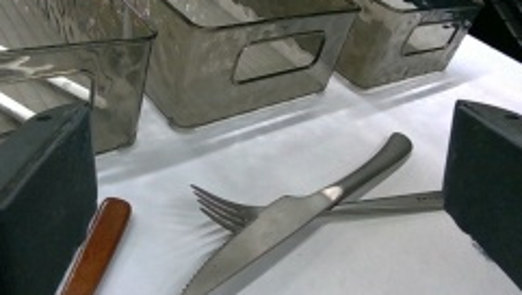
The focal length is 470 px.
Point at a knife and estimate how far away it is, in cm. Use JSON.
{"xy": [293, 211], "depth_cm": 25.7}
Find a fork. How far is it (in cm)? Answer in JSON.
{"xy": [228, 213], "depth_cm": 25.4}
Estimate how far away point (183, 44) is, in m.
0.274
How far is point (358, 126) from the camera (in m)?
0.360
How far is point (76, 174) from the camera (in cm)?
8.1
